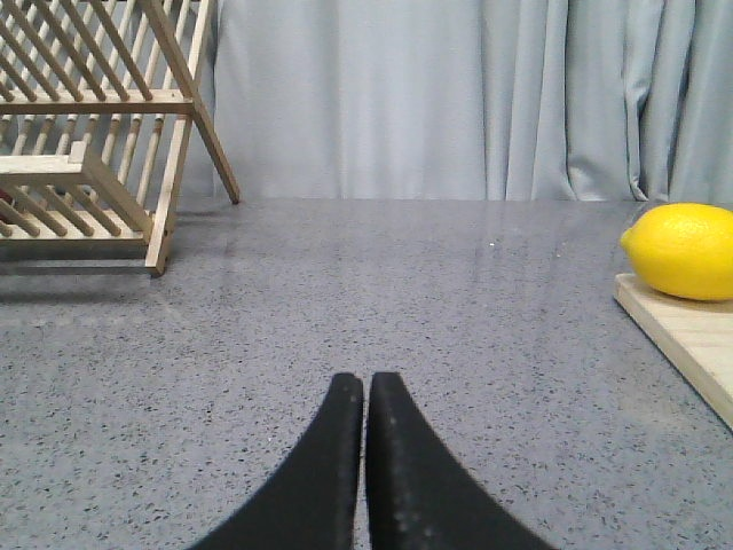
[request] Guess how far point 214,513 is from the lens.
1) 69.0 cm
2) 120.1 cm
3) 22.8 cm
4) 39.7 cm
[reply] 3
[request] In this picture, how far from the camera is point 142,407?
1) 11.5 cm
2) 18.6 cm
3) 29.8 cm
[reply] 3
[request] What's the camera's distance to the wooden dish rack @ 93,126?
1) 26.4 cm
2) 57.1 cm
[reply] 2
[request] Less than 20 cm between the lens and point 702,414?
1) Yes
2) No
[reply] 2
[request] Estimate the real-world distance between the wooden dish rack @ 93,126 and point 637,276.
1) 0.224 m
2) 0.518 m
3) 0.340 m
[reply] 2
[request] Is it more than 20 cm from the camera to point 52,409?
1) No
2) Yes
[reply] 2
